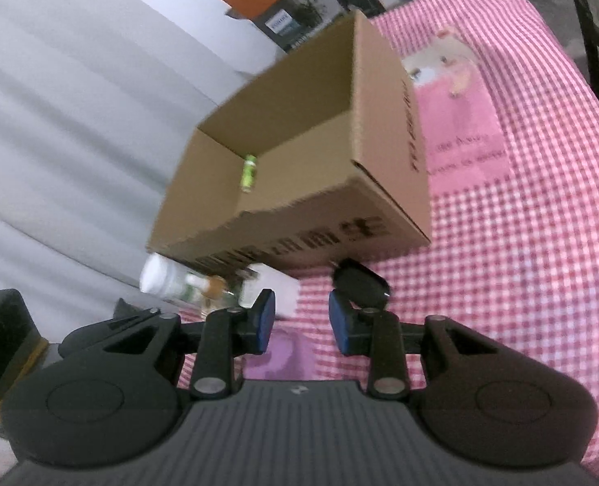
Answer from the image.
Q1. how far is it the spot at (95, 265) to the spot at (532, 247)
Report lengths in mm.
A1. Looks like 1375 mm.

Q2. Quick one: depth of the spot at (95, 265) (mm)?
A2. Roughly 1060 mm from the viewpoint.

Q3. Has the spot at (112, 222) got more than 2000 mm of space between it and the camera? True or false?
A3. False

Q4. Any idea how far the spot at (112, 222) is from the spot at (465, 389) (mm)?
A4. Estimated: 1393 mm.

Q5. How far off is the spot at (158, 171) from the spot at (515, 103) (mm)?
A5. Just about 1426 mm.

